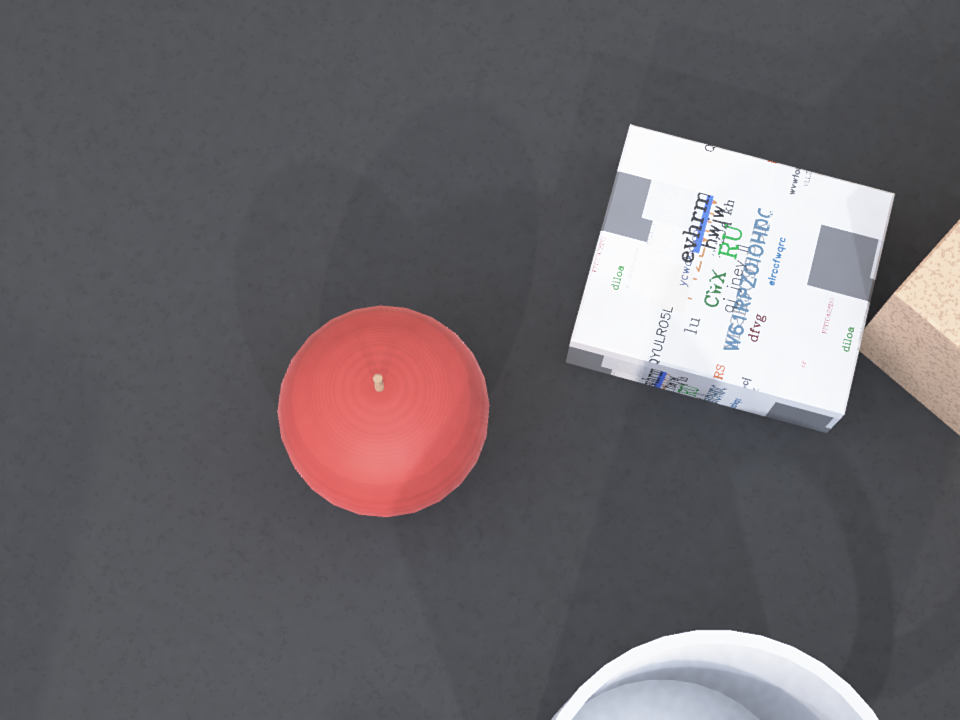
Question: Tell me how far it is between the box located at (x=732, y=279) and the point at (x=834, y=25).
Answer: That's roughly 10.8 cm.

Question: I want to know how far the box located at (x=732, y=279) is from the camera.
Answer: It's roughly 50.6 cm from the lens.

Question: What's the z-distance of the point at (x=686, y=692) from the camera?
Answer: The camera is 49.7 cm from the point at (x=686, y=692).

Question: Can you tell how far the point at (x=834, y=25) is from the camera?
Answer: The camera is 55.7 cm from the point at (x=834, y=25).

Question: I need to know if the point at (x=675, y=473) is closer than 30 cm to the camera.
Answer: No

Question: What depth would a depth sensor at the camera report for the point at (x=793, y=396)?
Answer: Maybe 49.7 cm.

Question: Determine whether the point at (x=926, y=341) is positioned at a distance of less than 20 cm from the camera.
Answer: No

